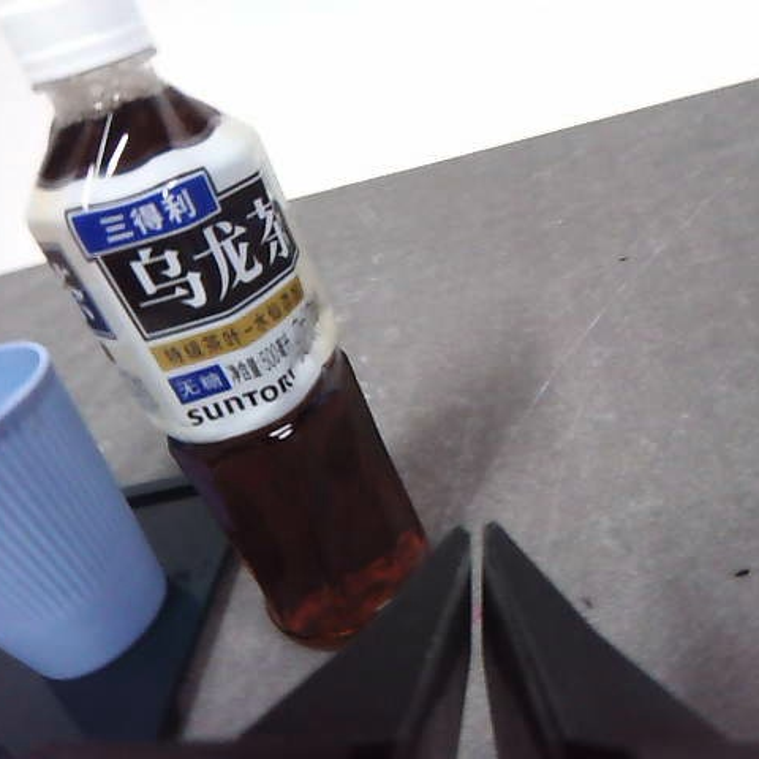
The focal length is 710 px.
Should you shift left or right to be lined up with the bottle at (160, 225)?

left

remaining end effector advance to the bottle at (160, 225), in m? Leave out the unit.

0.063

